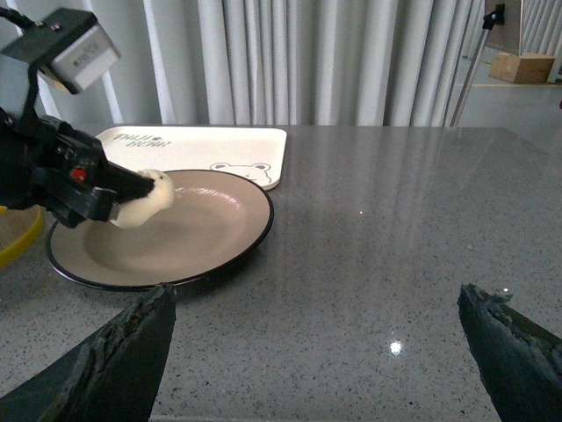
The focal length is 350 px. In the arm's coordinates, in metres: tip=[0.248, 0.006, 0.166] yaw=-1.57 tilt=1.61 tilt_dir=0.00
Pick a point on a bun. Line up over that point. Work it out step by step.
Bun: at (145, 202)
Where the gripper would land: below the picture
Gap right in the picture ≈ -0.140 m
Gap up in the picture ≈ 0.221 m
Picture right, in the arm's axes = (cos(yaw), sin(yaw)) = (cos(-1.57), sin(-1.57)) = (0.001, -1.000)
Picture up, in the arm's axes = (-sin(yaw), cos(yaw)) = (1.000, 0.001)
Move = gap right × picture right + gap up × picture up = -0.140 × (0.001, -1.000) + 0.221 × (1.000, 0.001) = (0.221, 0.140) m
Target = tip + move = (0.248, 0.006) + (0.221, 0.140) = (0.469, 0.146) m
Length of the move = √(0.221² + 0.140²) = 0.262 m
Already lined up (within 0.02 m)? 0.262 ≥ 0.02, so no
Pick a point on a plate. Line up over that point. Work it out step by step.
Plate: at (212, 238)
Where the gripper would land: below the picture
Gap right in the picture ≈ -0.087 m
Gap up in the picture ≈ 0.244 m
Picture right, in the arm's axes = (cos(yaw), sin(yaw)) = (cos(-1.57), sin(-1.57)) = (0.001, -1.000)
Picture up, in the arm's axes = (-sin(yaw), cos(yaw)) = (1.000, 0.001)
Move = gap right × picture right + gap up × picture up = -0.087 × (0.001, -1.000) + 0.244 × (1.000, 0.001) = (0.244, 0.087) m
Target = tip + move = (0.248, 0.006) + (0.244, 0.087) = (0.492, 0.093) m
Length of the move = √(0.244² + 0.087²) = 0.259 m
Already lined up (within 0.02 m)? 0.259 ≥ 0.02, so no
